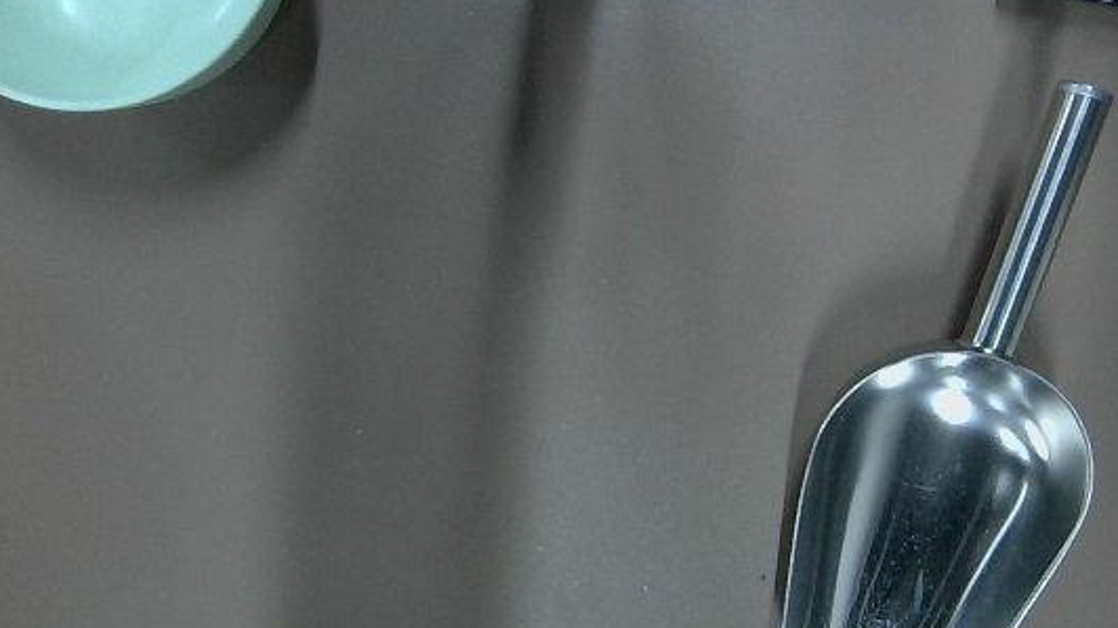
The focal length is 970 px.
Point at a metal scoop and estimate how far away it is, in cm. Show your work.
Pixel: (948, 473)
Edge pixels: (906, 355), (1092, 474)
Size in pixels = √((1092 − 906)² + (474 − 355)²) = 221 px
Actual size ≈ 7.6 cm
Depth = focal length × actual size ÷ size in pixels = 970 × 7.6 ÷ 221 = 33.4 cm
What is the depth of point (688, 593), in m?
0.378
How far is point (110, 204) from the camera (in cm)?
37.4
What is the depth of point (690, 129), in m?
0.375
